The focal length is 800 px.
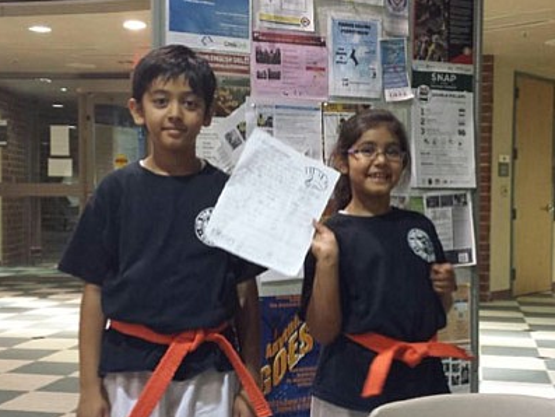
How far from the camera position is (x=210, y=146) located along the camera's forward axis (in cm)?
205

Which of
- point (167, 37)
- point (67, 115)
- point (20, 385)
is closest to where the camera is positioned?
point (167, 37)

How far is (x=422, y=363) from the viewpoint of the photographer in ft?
5.61

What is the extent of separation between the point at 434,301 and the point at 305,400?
0.66 meters

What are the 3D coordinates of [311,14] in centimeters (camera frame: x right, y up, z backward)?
(9, 52, -217)

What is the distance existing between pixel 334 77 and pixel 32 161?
9465 mm

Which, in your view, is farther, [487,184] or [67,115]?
[67,115]

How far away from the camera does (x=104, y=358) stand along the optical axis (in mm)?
1575

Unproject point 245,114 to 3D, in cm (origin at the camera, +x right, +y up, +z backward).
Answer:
(-8, 25, -211)

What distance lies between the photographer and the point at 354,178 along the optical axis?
1.75m

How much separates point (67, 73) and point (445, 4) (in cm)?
823

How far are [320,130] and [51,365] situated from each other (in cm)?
362

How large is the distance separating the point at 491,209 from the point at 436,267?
6.52m

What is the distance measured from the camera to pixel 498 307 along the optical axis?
25.4 feet

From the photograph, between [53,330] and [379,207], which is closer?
[379,207]

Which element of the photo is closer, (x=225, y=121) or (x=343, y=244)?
(x=343, y=244)

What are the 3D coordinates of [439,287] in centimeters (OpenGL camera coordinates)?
(35, -17, -172)

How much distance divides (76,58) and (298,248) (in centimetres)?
773

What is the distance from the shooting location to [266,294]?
2159mm

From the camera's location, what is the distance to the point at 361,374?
1692mm

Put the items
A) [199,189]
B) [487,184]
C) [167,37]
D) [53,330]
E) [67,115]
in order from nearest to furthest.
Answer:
[199,189] → [167,37] → [53,330] → [487,184] → [67,115]

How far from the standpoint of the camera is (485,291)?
8.05 meters

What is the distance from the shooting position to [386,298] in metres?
1.66
